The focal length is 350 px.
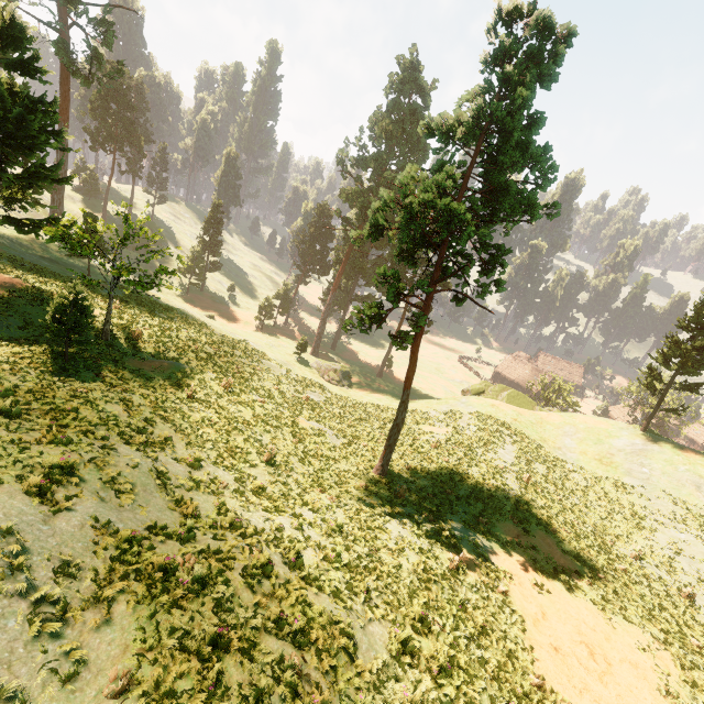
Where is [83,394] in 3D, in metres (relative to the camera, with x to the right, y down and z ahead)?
(-9.93, 1.56, 13.00)

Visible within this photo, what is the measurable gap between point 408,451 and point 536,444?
1607 cm

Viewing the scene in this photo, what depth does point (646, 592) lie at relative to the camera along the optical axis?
17.9 m

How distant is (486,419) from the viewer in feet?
118

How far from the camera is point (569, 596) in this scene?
14.7 meters

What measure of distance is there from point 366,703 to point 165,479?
768 centimetres

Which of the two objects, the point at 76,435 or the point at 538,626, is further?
the point at 538,626

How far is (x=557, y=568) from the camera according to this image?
16.1 meters

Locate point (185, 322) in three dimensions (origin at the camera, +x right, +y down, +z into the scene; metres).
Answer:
(-14.90, -2.61, 31.47)

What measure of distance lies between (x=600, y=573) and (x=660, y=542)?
35.3ft

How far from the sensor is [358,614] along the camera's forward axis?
914cm

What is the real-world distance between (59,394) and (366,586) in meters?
12.3

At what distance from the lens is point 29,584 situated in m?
5.69

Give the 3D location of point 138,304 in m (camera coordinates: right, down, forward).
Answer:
(-17.41, -3.89, 28.64)

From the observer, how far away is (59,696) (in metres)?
4.76

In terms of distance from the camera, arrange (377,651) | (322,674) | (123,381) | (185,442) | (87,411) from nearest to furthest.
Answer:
(322,674)
(377,651)
(87,411)
(185,442)
(123,381)

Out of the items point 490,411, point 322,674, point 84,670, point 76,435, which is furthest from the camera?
point 490,411

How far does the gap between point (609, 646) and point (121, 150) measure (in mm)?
75718

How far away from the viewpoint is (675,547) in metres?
23.1

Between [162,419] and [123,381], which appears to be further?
[123,381]

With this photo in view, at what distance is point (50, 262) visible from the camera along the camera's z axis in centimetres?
3338

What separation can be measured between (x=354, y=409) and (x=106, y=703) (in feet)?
102

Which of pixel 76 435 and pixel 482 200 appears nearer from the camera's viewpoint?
pixel 76 435
